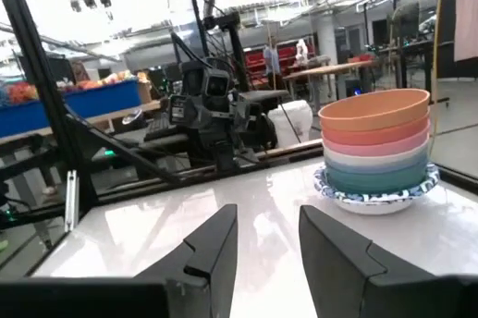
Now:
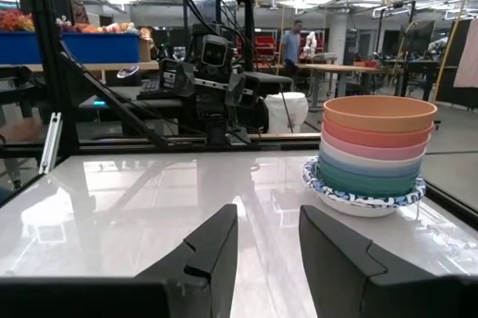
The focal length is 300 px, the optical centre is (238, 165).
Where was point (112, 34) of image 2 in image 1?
[111, 85]
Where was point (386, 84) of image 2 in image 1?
[386, 73]
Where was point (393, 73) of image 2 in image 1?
[389, 61]
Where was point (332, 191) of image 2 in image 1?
[345, 195]
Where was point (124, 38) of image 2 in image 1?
[123, 85]
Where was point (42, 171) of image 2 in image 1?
[67, 229]
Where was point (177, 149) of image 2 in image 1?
[190, 182]
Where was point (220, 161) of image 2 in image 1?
[233, 185]
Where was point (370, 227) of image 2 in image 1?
[390, 224]
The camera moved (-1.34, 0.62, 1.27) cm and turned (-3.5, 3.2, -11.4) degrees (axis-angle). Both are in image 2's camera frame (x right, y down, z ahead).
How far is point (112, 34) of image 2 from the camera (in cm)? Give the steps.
Match in image 1: (111, 85)
Lens distortion: small
Corrected for the turn = (111, 85) rotated by (3.5, -3.2, 11.4) degrees = (109, 36)
Shift in x = 109 − 112 = -3 px, too small to triangulate
Depth ≈ 205.6 cm
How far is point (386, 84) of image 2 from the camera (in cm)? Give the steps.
Match in image 1: (386, 73)
Lens distortion: small
Corrected for the turn = (386, 73) rotated by (3.5, -3.2, 11.4) degrees = (385, 85)
Shift in x = 385 − 386 = -1 px, too small to triangulate
Depth ≈ 370.1 cm
